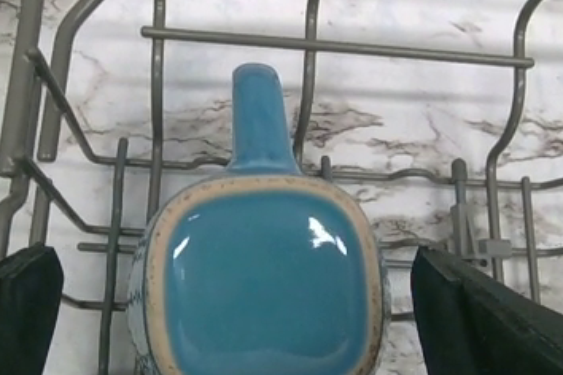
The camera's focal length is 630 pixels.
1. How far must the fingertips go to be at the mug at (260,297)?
The mug at (260,297) is located 0.019 meters from the end effector's fingertips.
